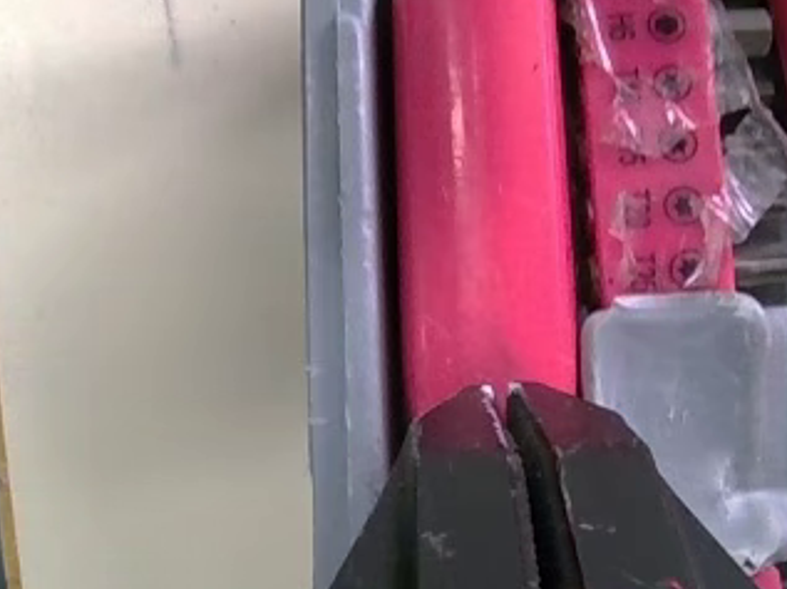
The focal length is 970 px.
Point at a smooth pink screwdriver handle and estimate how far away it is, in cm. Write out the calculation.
Pixel: (480, 217)
Opposite edges: (398, 179), (566, 171)
Size in pixels = √((566 − 398)² + (179 − 171)²) = 168 px
Physical size ≈ 1.9 cm
Depth = focal length × physical size / size in pixels = 970 × 1.9 / 168 = 11.0 cm
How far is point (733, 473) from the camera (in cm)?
10.6
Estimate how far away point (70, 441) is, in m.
0.130
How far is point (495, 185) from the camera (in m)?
0.105
